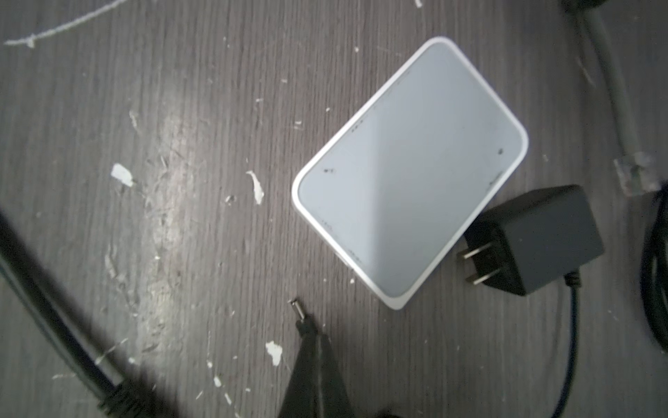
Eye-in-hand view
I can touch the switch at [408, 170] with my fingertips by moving five centimetres to the right, five centimetres up and six centimetres forward.
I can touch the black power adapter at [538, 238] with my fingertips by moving ten centimetres to the right, three centimetres up and three centimetres forward.
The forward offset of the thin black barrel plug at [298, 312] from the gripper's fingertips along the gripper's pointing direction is two centimetres.
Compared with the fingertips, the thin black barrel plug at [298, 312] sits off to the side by one centimetre to the left.
